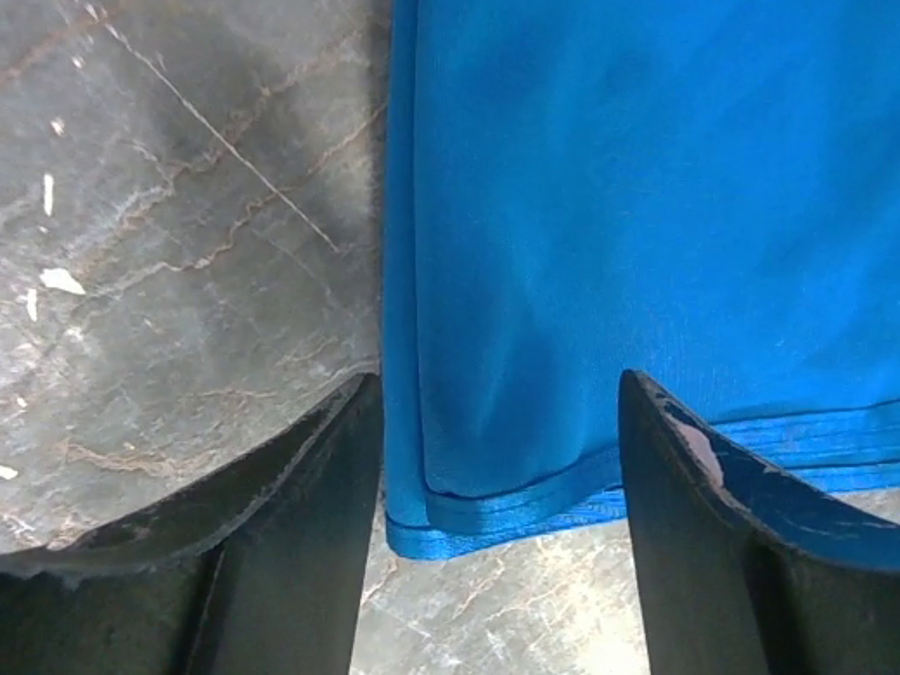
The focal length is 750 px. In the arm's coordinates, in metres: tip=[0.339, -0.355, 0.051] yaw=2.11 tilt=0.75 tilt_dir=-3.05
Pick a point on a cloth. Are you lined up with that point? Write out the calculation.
Cloth: at (762, 87)
Where the gripper would land if lowered straight down: (444, 344)
Gap right in the picture ≈ 0.089 m
Gap up in the picture ≈ 0.061 m
Picture right, in the arm's axes = (cos(yaw), sin(yaw)) = (cos(2.11), sin(2.11)) = (-0.513, 0.858)
Picture up, in the arm's axes = (-sin(yaw), cos(yaw)) = (-0.858, -0.513)
Move = gap right × picture right + gap up × picture up = 0.089 × (-0.513, 0.858) + 0.061 × (-0.858, -0.513) = (-0.098, 0.045) m
Goal = tip + move = (0.339, -0.355) + (-0.098, 0.045) = (0.241, -0.310) m
Length of the move = √((-0.098)² + 0.045²) = 0.108 m
Lined up (within 0.02 m)? 0.108 ≥ 0.02, so no
